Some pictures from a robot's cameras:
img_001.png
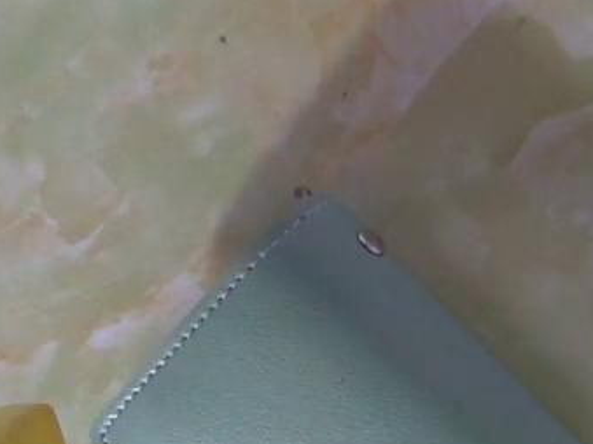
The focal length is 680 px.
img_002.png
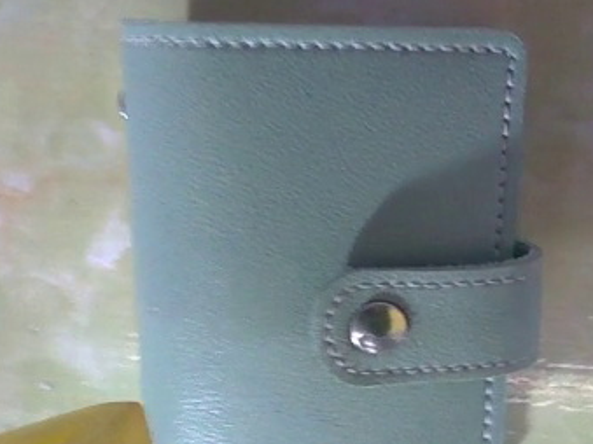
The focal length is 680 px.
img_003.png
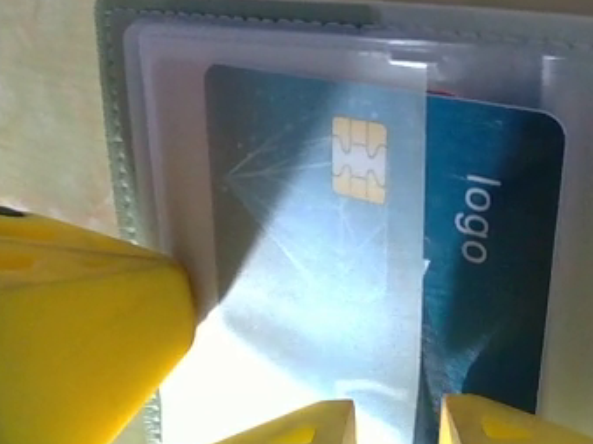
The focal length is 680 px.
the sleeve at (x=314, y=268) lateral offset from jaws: 0.5 inches left.
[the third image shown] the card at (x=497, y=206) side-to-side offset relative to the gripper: 0.5 inches right.
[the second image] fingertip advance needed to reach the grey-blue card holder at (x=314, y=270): 1.3 inches.
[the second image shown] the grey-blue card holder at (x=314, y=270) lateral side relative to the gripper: Left.
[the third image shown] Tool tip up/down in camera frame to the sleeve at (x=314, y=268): Up.
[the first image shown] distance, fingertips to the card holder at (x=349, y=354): 1.6 inches.
